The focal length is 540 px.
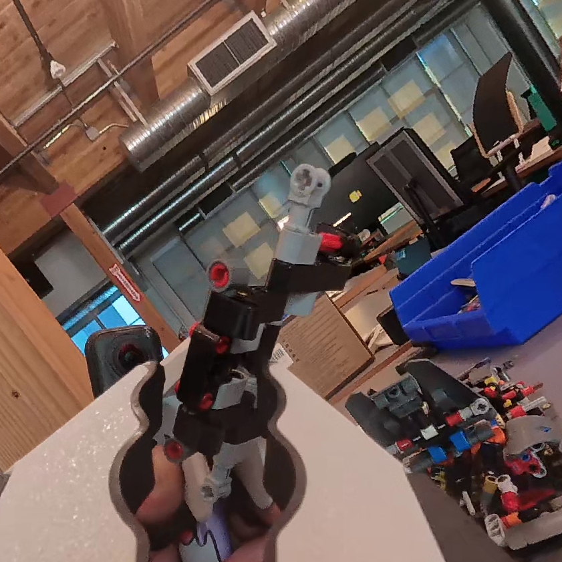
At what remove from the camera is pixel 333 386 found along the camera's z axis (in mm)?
871

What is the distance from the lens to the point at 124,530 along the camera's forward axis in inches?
2.83

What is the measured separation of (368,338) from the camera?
991 millimetres

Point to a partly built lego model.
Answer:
(497, 463)

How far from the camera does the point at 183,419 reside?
148 mm

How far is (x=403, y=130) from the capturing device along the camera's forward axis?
188.8 centimetres

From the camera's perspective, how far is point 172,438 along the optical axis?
0.514ft

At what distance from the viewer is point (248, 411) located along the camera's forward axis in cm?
15.8

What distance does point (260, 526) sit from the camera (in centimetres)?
22.3
